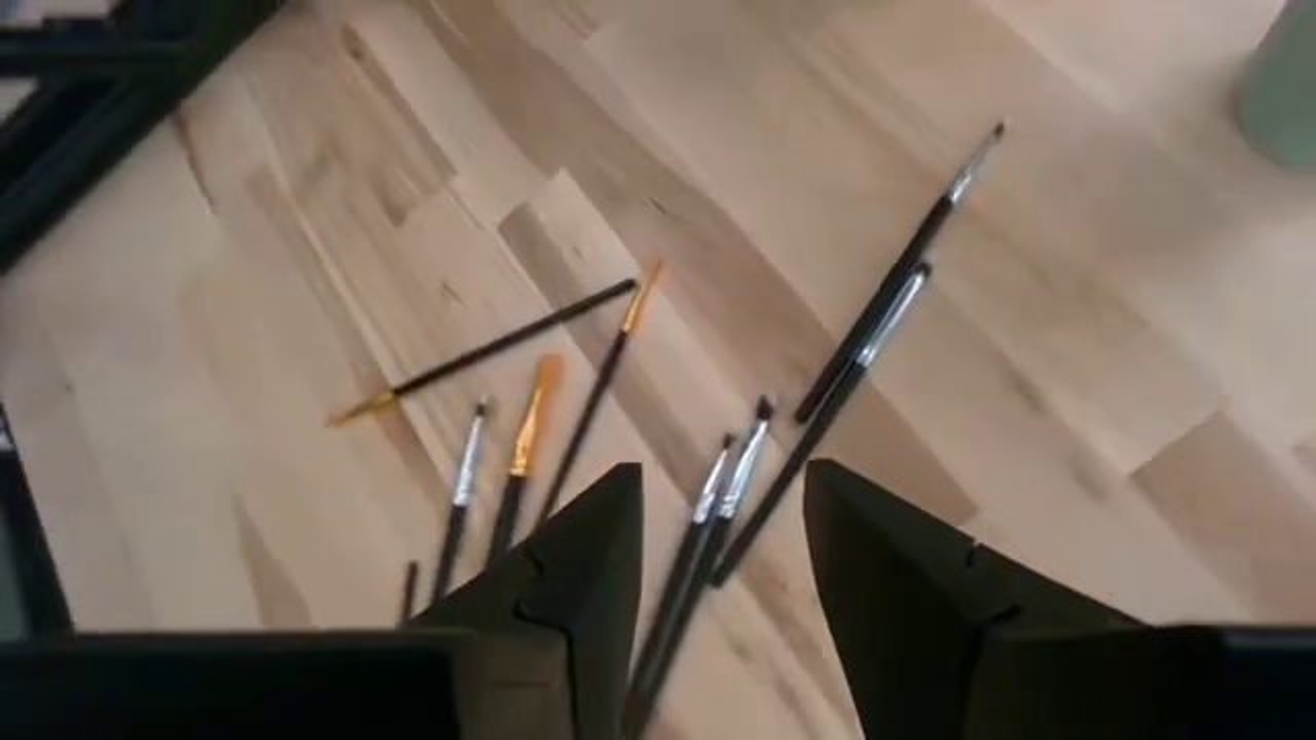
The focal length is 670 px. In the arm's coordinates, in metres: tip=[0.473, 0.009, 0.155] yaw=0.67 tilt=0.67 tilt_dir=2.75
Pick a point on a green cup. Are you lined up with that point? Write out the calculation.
Green cup: at (1277, 99)
Spot straight below the gripper: (847, 500)
Gap right in the image ~ 0.145 m
Gap up in the image ~ 0.127 m
Image right, in the arm's axes = (cos(yaw), sin(yaw)) = (cos(0.67), sin(0.67)) = (0.784, 0.621)
Image up, in the arm's axes = (-sin(yaw), cos(yaw)) = (-0.621, 0.784)
Move = gap right * image right + gap up * image up = 0.145 * (0.784, 0.621) + 0.127 * (-0.621, 0.784) = (0.035, 0.190) m
Goal = tip + move = (0.473, 0.009) + (0.035, 0.190) = (0.508, 0.199) m
Length of the move = sqrt(0.035**2 + 0.190**2) = 0.193 m
Lined up (within 0.02 m)? 0.193 >= 0.02, so no
